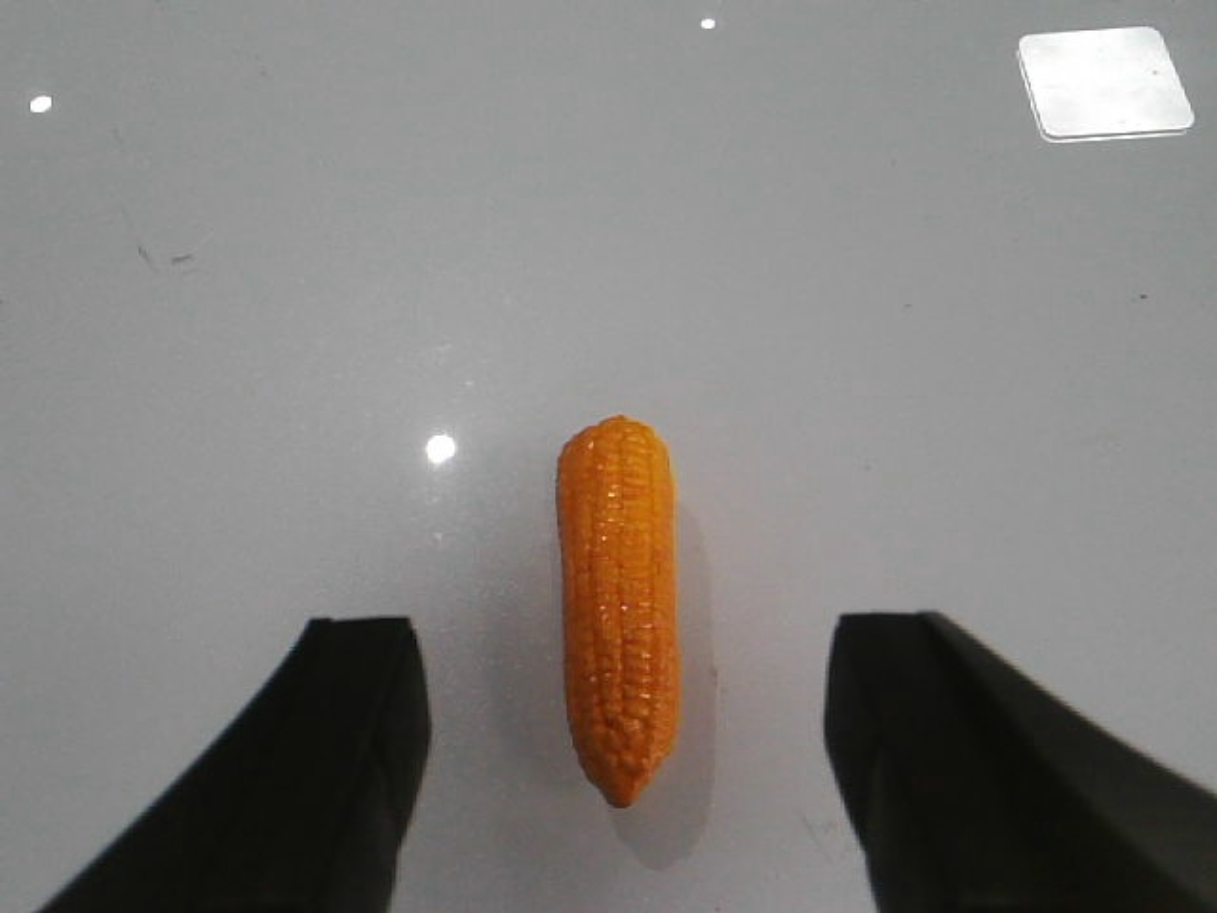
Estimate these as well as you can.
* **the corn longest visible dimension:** 134mm.
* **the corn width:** 37mm.
